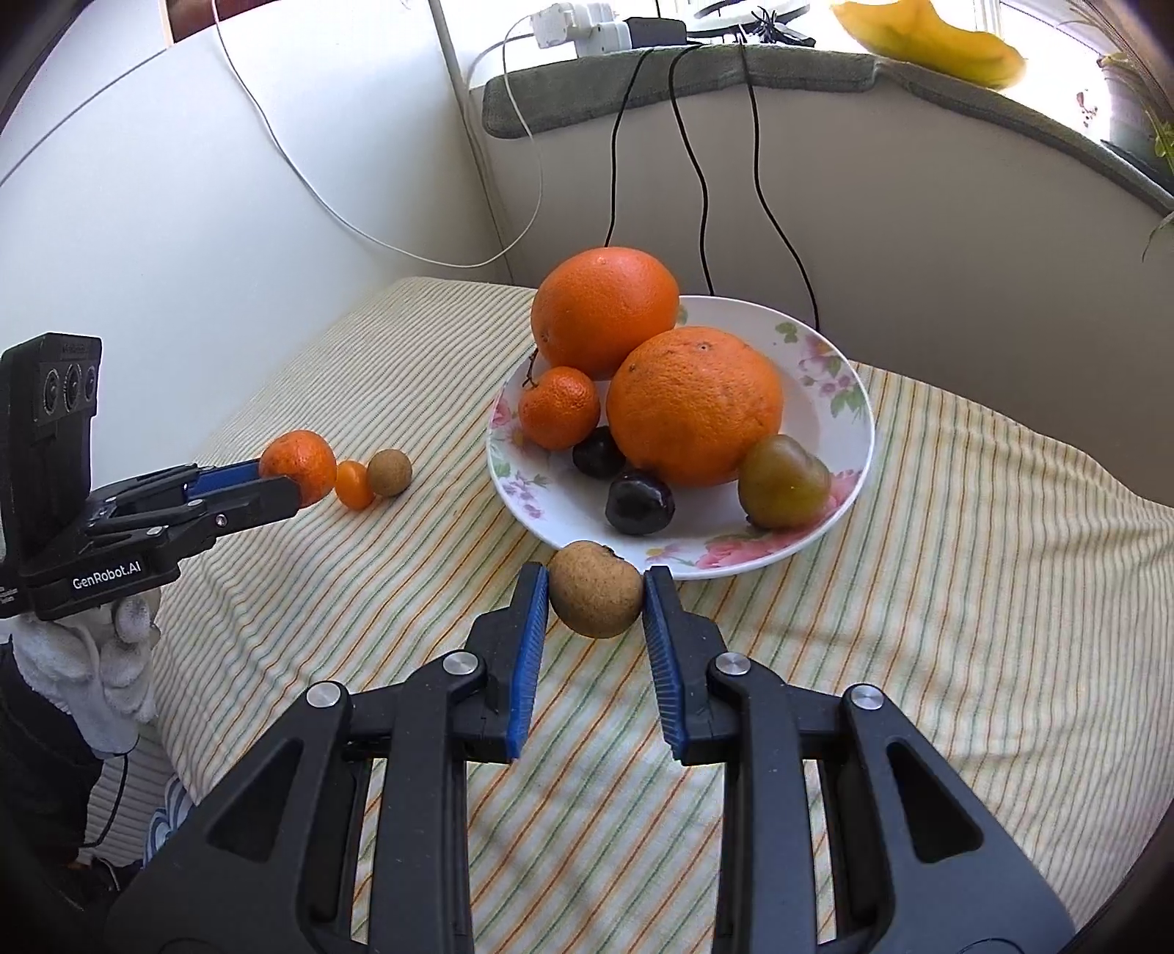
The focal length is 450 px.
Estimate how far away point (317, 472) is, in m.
0.17
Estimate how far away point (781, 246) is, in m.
0.35
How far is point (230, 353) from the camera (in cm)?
33.0
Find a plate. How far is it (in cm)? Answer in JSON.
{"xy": [711, 538], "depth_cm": 16.4}
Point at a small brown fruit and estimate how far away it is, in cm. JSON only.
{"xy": [596, 591], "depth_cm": 10.7}
